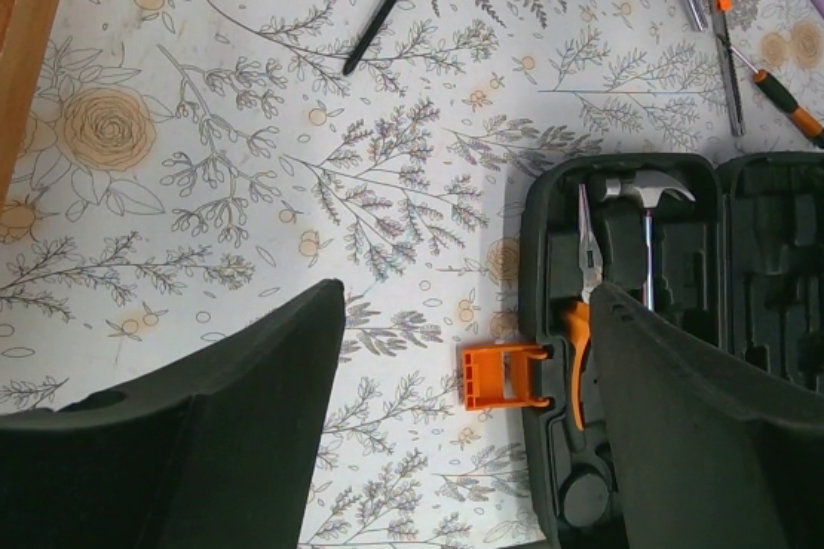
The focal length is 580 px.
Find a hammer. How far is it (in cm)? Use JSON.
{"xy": [648, 186], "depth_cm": 36.7}
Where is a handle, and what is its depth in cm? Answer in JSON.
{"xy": [575, 327], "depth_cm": 34.7}
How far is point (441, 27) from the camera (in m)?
0.33
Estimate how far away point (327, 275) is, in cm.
30.9
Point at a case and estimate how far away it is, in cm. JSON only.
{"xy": [757, 260], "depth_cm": 42.4}
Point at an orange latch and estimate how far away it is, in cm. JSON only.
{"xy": [499, 368], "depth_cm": 34.4}
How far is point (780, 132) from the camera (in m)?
0.46
